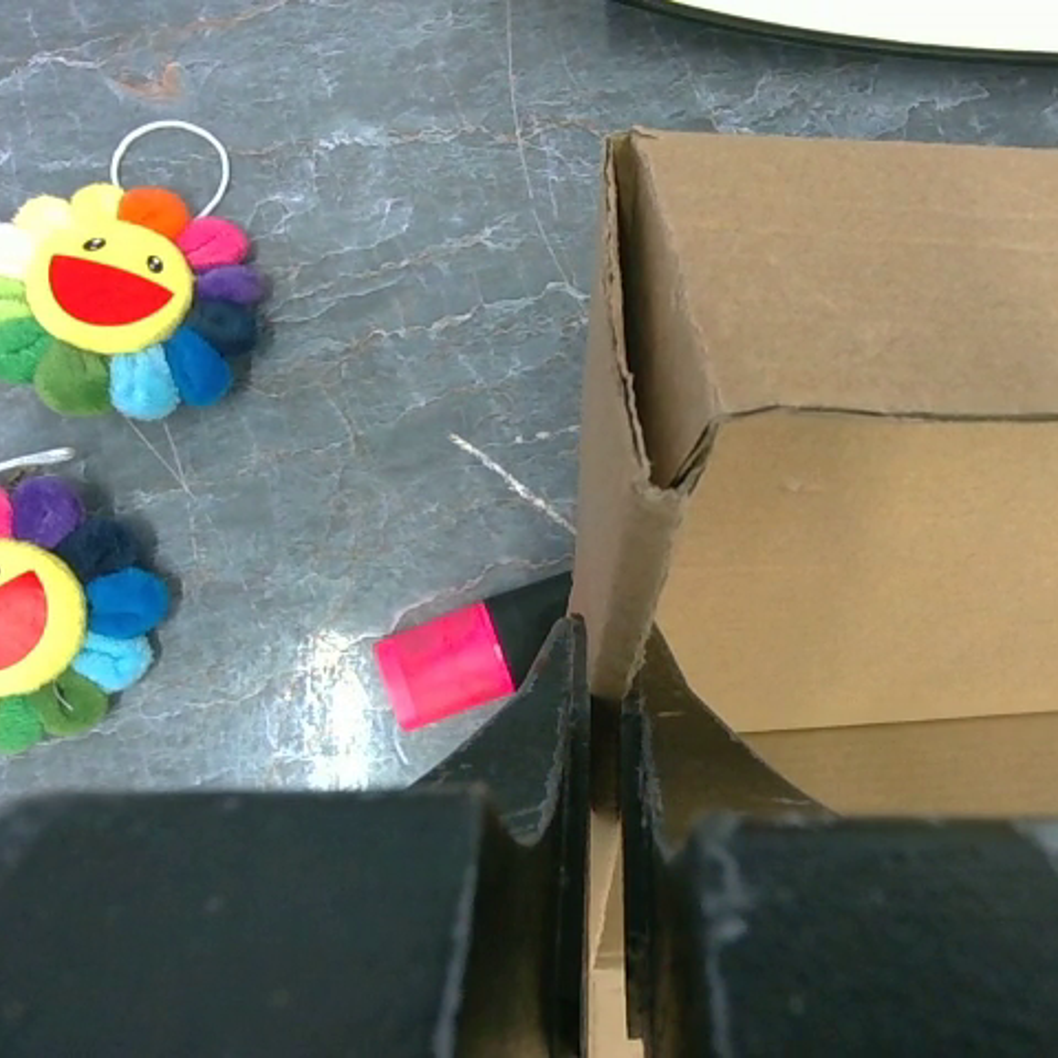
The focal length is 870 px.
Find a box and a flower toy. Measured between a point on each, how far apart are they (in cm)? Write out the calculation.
Box: pixel (924, 571), depth ≈ 19.9 cm
Flower toy: pixel (31, 607), depth ≈ 21.8 cm
Offset in the image plane ≈ 22.1 cm
Depth offset = 21.8 - 19.9 = 1.9 cm
Total distance = √(offset in the image plane² + depth offset²) = √(22.1² + 1.9²) = 22.2 cm
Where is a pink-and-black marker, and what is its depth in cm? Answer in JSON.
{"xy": [463, 660], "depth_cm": 23.3}
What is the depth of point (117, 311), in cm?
22.2
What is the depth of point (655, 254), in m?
0.105
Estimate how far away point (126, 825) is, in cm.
3.4
